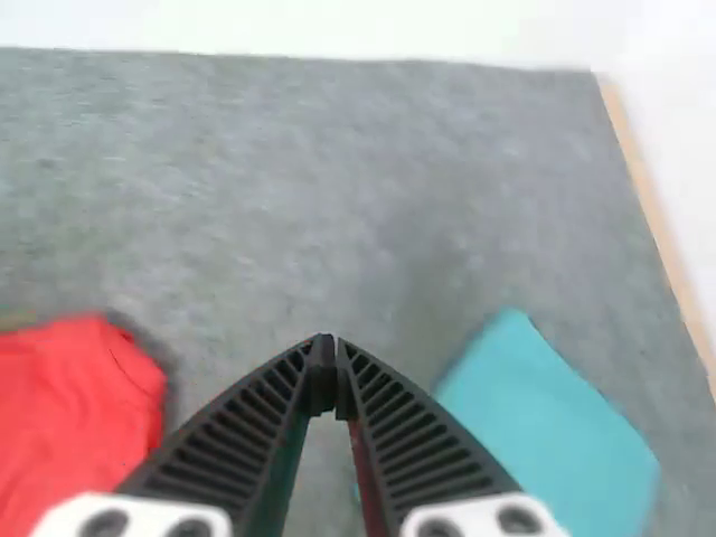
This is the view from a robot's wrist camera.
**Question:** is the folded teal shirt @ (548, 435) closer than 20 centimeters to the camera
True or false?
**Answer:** false

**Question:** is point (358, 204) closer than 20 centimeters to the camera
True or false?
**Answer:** false

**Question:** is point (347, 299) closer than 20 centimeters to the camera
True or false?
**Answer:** false

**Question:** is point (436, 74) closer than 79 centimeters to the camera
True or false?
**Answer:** true

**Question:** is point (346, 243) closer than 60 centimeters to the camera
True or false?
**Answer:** true

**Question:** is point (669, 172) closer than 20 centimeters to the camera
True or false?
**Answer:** false

